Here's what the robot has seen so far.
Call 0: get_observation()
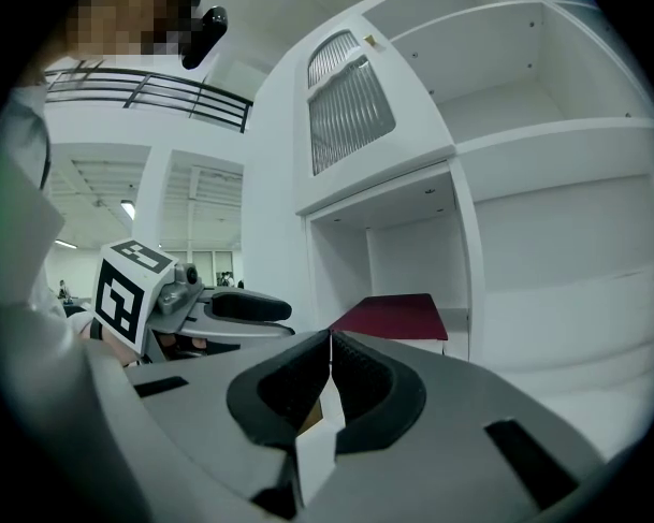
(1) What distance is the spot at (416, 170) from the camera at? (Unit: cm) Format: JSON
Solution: {"answer_cm": 17}
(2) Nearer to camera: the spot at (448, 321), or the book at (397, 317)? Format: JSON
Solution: {"answer": "book at (397, 317)"}
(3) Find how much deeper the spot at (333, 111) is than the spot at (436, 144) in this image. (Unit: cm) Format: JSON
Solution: {"answer_cm": 11}
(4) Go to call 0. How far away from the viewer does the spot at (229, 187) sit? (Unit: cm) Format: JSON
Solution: {"answer_cm": 214}
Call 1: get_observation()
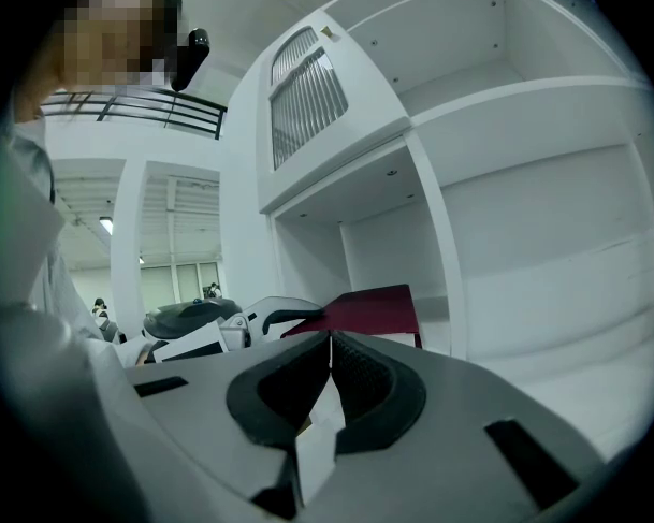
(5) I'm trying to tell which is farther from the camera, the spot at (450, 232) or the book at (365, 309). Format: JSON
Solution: {"answer": "book at (365, 309)"}
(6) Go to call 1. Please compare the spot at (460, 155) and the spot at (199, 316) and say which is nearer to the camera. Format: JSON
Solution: {"answer": "spot at (460, 155)"}
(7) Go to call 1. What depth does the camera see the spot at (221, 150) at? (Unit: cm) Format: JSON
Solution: {"answer_cm": 144}
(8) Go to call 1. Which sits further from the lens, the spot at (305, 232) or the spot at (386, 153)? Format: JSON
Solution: {"answer": "spot at (305, 232)"}
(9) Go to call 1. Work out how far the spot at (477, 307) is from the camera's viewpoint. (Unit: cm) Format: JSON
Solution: {"answer_cm": 28}
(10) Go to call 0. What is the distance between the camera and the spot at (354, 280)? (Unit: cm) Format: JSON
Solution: {"answer_cm": 41}
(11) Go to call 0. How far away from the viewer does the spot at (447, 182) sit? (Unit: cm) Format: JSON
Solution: {"answer_cm": 17}
